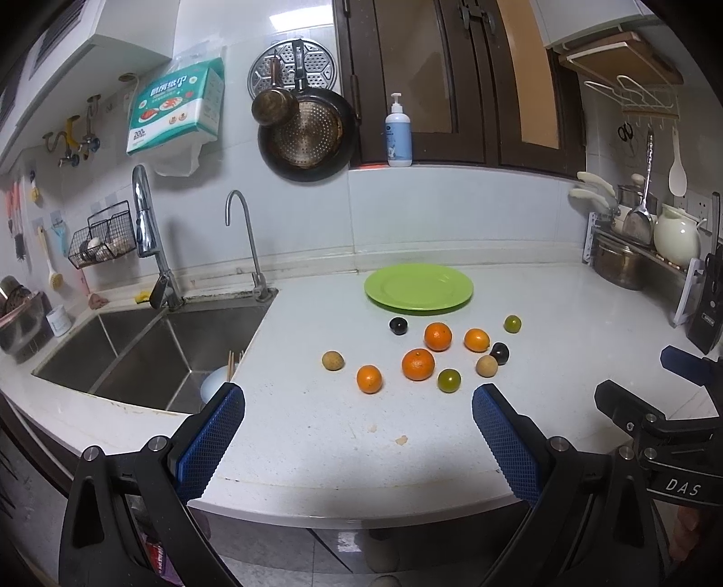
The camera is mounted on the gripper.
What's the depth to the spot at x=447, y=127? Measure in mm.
595 millimeters

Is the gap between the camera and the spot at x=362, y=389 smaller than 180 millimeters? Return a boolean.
False

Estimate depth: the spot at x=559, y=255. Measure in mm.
652 millimeters

